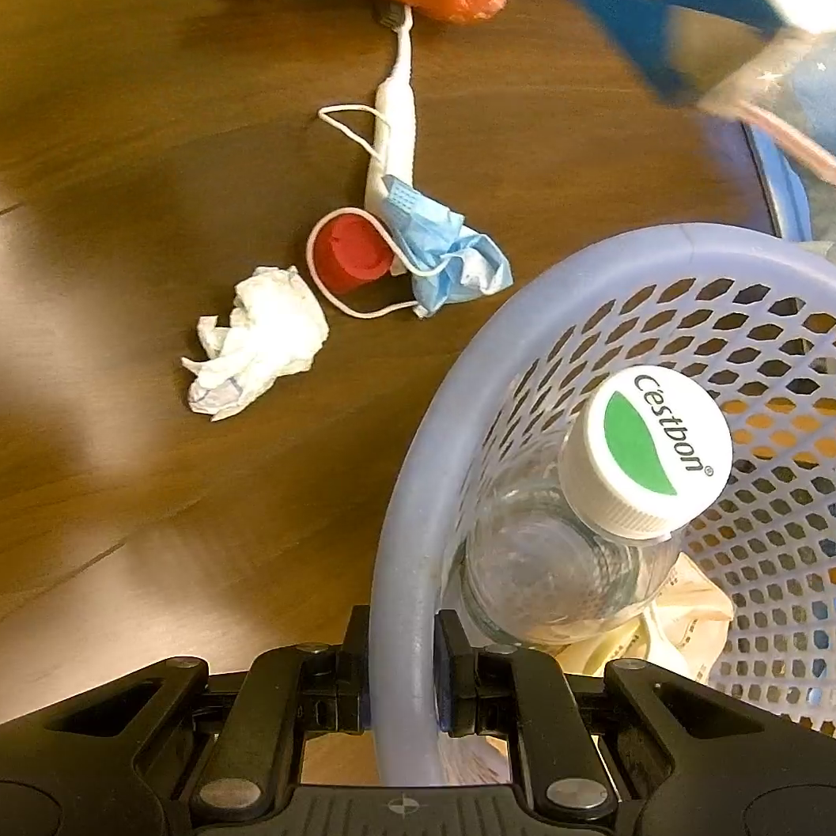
Question: Pulled directly away from the camera, would the blue face mask lead the way ahead of the white-green cap near <648, 450>? Answer in JSON.
Answer: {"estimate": "yes"}

Question: Assuming they are the same real size, which would fill more of this camera's frame, the white-green cap near <648, 450> or the blue face mask? Answer in JSON.
Answer: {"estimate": "the white-green cap"}

Question: If this image were shown on a transparent display and viewed from its front, is the blue face mask to the right or left of the white-green cap near <648, 450>? Answer in JSON.
Answer: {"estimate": "left"}

Question: To move the view from the red cap near <349, 250> over to the white-green cap near <648, 450>, should the frame pan left or right? Answer in JSON.
Answer: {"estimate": "right"}

Question: If a horizontal line swept down the image from its top edge, which would it touch first, the white-green cap near <648, 450> or the red cap near <349, 250>? Answer in JSON.
Answer: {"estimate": "the red cap"}

